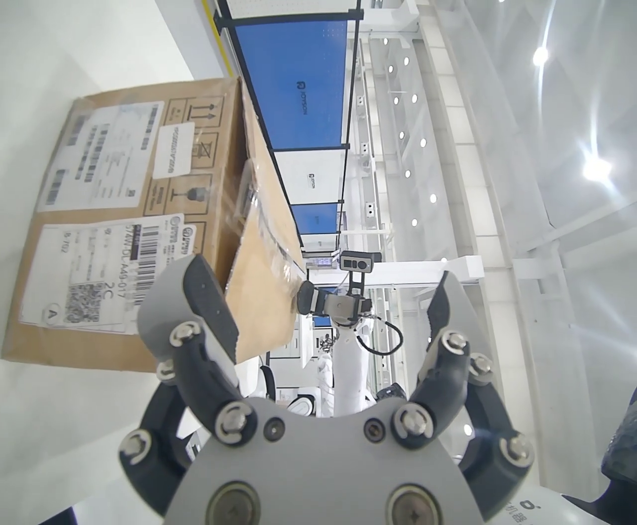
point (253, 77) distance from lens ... 2241 mm.
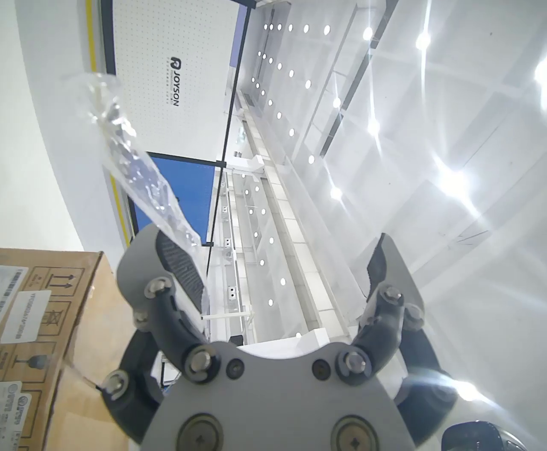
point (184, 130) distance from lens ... 2089 mm.
